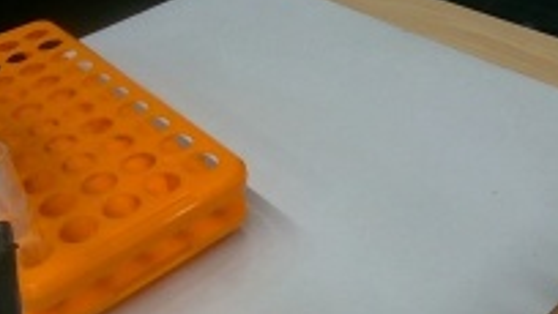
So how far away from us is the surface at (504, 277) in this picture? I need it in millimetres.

284 mm.

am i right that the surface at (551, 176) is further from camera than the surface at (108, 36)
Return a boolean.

False

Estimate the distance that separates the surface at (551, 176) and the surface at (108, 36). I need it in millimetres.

365 mm.

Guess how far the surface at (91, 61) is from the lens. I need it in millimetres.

379 mm.

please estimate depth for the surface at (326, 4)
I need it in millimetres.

531 mm.

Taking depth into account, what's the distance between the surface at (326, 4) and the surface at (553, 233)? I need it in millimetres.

300 mm.

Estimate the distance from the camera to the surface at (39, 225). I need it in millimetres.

259 mm.

